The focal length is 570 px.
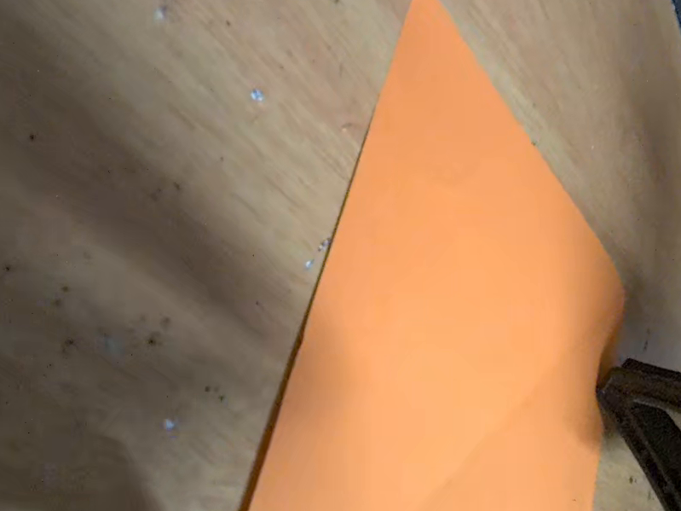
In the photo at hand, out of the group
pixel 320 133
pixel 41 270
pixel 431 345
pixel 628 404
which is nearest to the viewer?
pixel 41 270

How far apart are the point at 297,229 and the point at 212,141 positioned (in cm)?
2.7

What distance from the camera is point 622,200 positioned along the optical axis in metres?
0.281

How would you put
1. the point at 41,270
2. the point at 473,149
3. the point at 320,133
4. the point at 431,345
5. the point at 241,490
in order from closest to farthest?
the point at 41,270 < the point at 241,490 < the point at 320,133 < the point at 431,345 < the point at 473,149

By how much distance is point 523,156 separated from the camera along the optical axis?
0.210m

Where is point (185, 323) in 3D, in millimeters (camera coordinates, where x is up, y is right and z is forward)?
(-13, -29, 109)

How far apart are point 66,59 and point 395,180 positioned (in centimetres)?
8.6

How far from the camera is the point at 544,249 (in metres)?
0.220

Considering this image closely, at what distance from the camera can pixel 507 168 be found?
202mm

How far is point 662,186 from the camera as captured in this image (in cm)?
32.7

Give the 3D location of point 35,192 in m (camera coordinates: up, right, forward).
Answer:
(0.009, -0.048, 0.091)

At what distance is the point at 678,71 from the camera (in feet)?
1.147

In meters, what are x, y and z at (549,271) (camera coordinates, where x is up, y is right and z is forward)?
(-0.007, 0.081, 0.224)

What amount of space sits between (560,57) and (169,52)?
17.8 cm

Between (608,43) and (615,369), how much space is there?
0.457 feet

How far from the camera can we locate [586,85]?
254 millimetres

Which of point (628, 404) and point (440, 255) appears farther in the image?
point (628, 404)

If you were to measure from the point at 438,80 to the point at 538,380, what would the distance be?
11.1 cm

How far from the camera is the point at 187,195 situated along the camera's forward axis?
0.363 ft

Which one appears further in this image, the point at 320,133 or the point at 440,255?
the point at 440,255

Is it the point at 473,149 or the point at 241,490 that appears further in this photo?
the point at 473,149

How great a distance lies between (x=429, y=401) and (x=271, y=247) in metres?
0.070

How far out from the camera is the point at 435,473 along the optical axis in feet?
0.541
